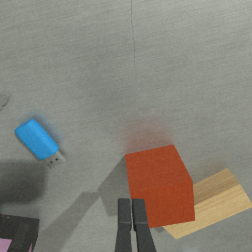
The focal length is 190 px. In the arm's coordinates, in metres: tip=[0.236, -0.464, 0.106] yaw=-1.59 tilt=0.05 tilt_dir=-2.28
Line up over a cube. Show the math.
Cube: pixel (162, 185)
Going straight down, the gripper lands at: (124, 153)
Error right in the image ≈ 0.021 m
Error up in the image ≈ 0.003 m
Image right, in the arm's axes = (cos(yaw), sin(yaw)) = (cos(-1.59), sin(-1.59)) = (-0.019, -1.000)
Image up, in the arm's axes = (-sin(yaw), cos(yaw)) = (1.000, -0.019)
Move = error right × image right + error up × image up = 0.021 × (-0.019, -1.000) + 0.003 × (1.000, -0.019) = (0.003, -0.021) m
Target = tip + move = (0.236, -0.464) + (0.003, -0.021) = (0.239, -0.485) m
Distance to move = √(0.003² + (-0.021)²) = 0.021 m
Lined up already (within 0.02 m)? 0.021 ≥ 0.02, so no
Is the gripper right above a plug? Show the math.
Plug: pixel (40, 143)
Going straight down, the gripper lands at: (124, 153)
Error right in the image ≈ -0.063 m
Error up in the image ≈ 0.017 m
Image right, in the arm's axes = (cos(yaw), sin(yaw)) = (cos(-1.59), sin(-1.59)) = (-0.019, -1.000)
Image up, in the arm's axes = (-sin(yaw), cos(yaw)) = (1.000, -0.019)
Move = error right × image right + error up × image up = -0.063 × (-0.019, -1.000) + 0.017 × (1.000, -0.019) = (0.018, 0.063) m
Target = tip + move = (0.236, -0.464) + (0.018, 0.063) = (0.254, -0.401) m
Distance to move = √(0.018² + 0.063²) = 0.066 m
Lined up (within 0.02 m)? 0.066 ≥ 0.02, so no
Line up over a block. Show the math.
Block: pixel (213, 203)
Going straight down, the gripper lands at: (124, 153)
Error right in the image ≈ 0.075 m
Error up in the image ≈ -0.040 m
Image right, in the arm's axes = (cos(yaw), sin(yaw)) = (cos(-1.59), sin(-1.59)) = (-0.019, -1.000)
Image up, in the arm's axes = (-sin(yaw), cos(yaw)) = (1.000, -0.019)
Move = error right × image right + error up × image up = 0.075 × (-0.019, -1.000) + (-0.040) × (1.000, -0.019) = (-0.041, -0.074) m
Target = tip + move = (0.236, -0.464) + (-0.041, -0.074) = (0.195, -0.538) m
Distance to move = √((-0.041)² + (-0.074)²) = 0.085 m
Lined up already (within 0.02 m)? 0.085 ≥ 0.02, so no
